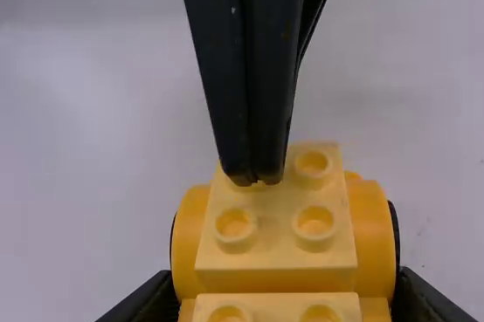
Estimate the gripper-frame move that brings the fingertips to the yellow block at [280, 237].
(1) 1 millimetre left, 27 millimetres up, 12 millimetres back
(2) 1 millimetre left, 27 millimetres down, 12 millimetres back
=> (1)
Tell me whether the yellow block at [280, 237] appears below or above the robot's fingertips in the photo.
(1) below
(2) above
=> (2)
